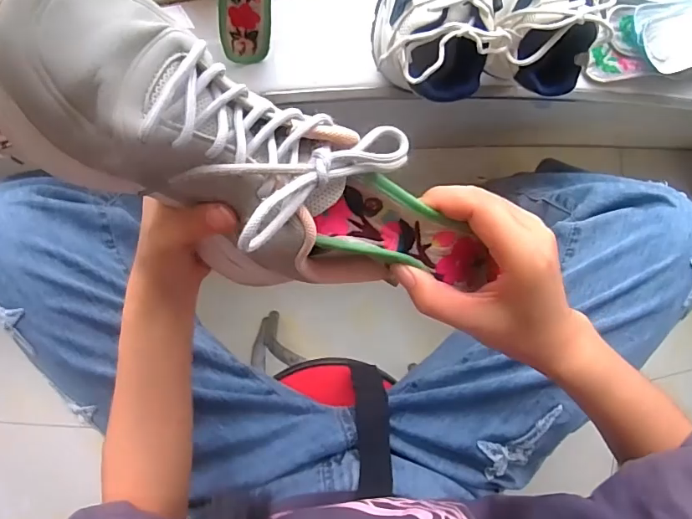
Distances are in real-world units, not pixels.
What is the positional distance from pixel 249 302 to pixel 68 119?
24.54 inches

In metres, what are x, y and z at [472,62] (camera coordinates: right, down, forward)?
(0.106, -0.156, 0.384)

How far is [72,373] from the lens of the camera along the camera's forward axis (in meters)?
0.366

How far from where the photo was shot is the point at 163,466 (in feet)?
1.061

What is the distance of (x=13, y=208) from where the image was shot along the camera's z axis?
0.345 meters

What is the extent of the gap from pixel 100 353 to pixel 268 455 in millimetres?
172

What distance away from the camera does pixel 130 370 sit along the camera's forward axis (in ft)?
1.025

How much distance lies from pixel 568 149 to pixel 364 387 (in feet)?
1.831

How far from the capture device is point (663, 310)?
0.381 m

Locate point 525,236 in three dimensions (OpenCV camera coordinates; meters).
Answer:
(0.084, -0.011, 0.230)

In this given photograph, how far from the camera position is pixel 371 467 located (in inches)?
16.14

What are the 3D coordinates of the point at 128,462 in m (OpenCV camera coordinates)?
(-0.148, 0.143, 0.316)

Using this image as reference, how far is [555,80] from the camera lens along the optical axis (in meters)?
0.393

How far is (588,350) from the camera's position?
27.0cm

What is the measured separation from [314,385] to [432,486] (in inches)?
8.33

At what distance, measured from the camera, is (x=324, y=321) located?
86.3 cm

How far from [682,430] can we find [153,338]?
35.9 centimetres
